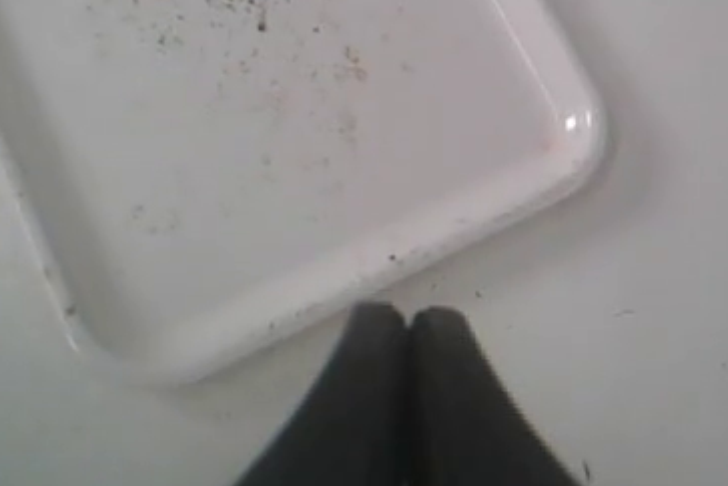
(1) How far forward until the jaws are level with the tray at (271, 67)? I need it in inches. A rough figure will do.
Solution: 9 in more.
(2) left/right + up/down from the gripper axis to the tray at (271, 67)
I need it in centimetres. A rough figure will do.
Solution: It's 4 cm to the left and 3 cm down.
